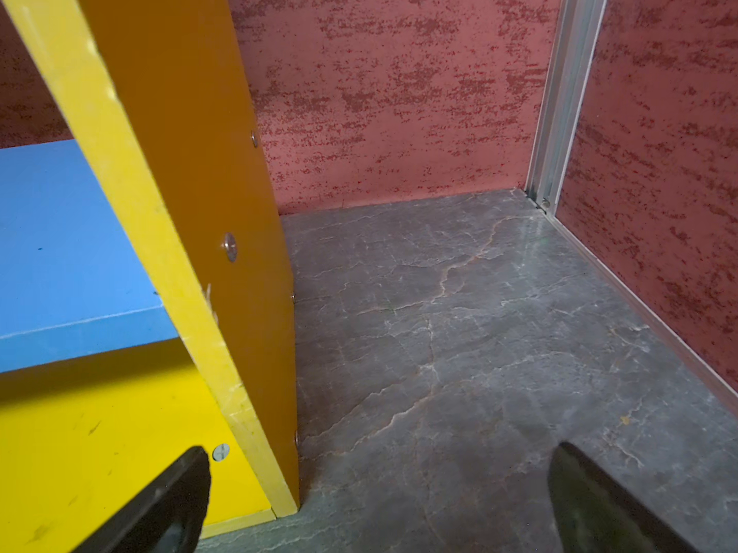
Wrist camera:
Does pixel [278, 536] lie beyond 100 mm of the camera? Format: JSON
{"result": true}
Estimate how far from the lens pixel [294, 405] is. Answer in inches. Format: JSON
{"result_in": 9}
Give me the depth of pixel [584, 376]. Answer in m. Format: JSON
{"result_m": 0.24}
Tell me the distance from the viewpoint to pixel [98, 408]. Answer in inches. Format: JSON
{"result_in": 9}
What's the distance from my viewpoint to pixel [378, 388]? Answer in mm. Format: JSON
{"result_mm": 245}
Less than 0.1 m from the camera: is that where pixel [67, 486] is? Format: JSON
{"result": false}
